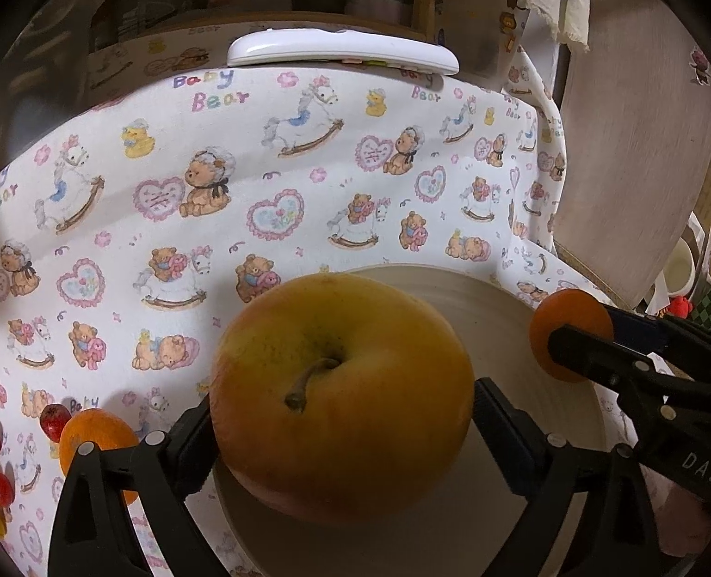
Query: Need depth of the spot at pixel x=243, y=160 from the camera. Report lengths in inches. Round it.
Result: 5
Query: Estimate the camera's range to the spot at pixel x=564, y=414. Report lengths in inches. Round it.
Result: 5
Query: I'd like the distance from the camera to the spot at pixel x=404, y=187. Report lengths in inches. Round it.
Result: 8
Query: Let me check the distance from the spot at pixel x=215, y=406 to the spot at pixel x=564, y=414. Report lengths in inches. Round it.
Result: 7
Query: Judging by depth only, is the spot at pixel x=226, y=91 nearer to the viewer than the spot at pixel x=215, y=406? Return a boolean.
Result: false
